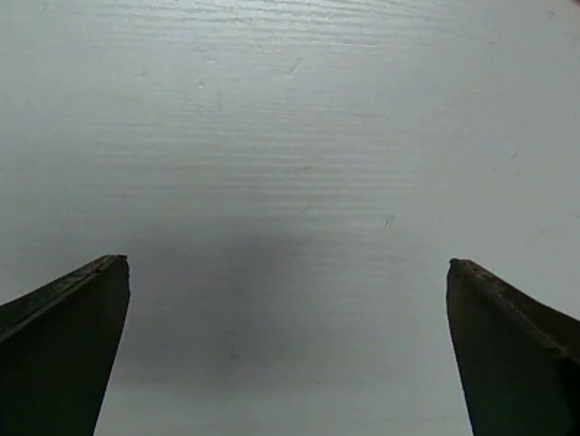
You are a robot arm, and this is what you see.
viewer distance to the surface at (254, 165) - 25.8 cm
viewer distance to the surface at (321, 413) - 29.7 cm
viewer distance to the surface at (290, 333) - 28.2 cm
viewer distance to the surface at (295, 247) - 27.1 cm
